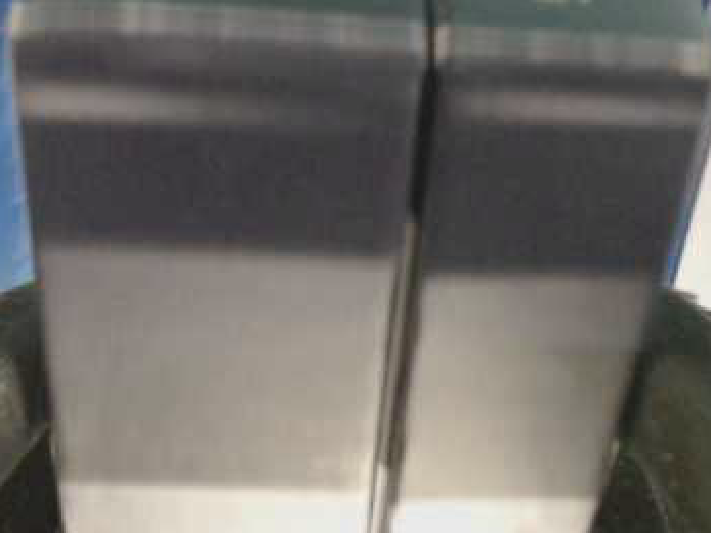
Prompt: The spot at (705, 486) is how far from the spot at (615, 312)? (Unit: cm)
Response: 1.8

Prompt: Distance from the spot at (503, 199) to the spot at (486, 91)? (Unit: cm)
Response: 1.1

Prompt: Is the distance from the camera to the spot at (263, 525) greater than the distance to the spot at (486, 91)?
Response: yes

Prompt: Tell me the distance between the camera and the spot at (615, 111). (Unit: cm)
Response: 10.2

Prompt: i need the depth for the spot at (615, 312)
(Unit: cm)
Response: 11.7

